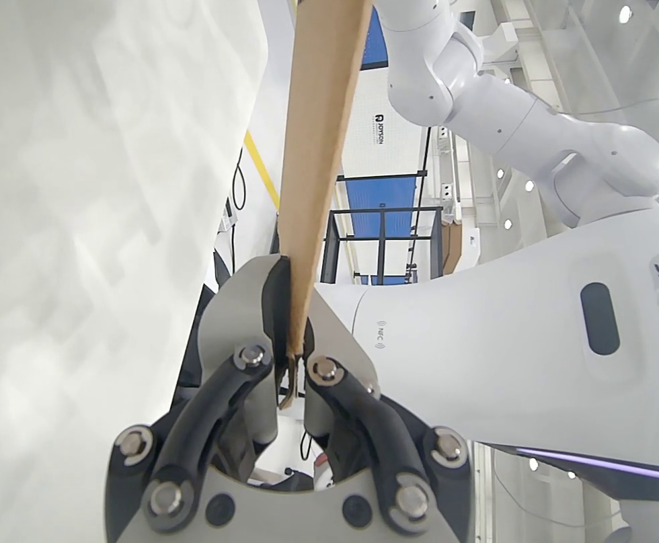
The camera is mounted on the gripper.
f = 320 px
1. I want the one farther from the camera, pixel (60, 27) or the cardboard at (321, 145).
Pixel (60, 27).
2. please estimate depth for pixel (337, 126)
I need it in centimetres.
7.9 cm.
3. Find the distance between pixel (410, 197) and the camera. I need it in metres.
3.777 m.
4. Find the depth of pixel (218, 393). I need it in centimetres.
7.4 cm.
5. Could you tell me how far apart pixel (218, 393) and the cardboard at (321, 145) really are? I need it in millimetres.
69 mm.
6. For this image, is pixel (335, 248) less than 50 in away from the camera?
No.
